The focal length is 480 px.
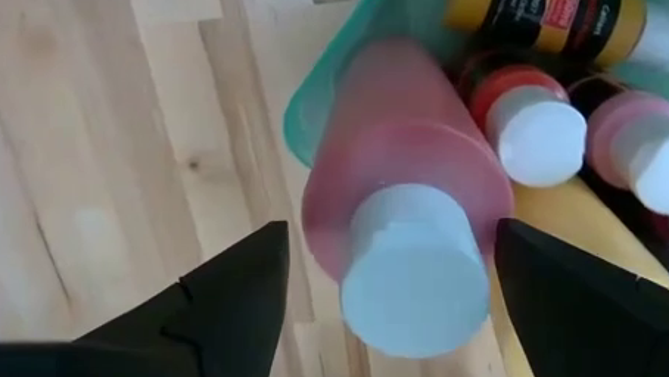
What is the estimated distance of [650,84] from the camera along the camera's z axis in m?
0.219

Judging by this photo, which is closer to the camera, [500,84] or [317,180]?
[317,180]

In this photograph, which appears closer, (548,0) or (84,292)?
(548,0)

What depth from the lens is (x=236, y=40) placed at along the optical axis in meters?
0.232

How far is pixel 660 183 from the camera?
13.6 centimetres

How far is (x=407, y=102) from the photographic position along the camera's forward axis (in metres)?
0.117

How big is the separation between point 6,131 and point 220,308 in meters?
0.260

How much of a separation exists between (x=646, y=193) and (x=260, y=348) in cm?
12.2

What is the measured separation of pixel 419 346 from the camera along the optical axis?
9.0 centimetres

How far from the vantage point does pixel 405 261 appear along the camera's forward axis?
0.083 meters

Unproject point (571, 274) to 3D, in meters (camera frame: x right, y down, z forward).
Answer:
(0.039, 0.014, 0.077)

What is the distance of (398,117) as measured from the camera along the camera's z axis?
108 mm

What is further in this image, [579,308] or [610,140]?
[610,140]

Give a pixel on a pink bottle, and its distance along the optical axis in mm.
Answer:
[398, 217], 86 mm

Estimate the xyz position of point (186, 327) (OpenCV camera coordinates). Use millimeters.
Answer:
(-19, 18, 63)

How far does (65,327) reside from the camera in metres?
0.323

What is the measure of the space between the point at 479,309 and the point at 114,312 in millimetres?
286
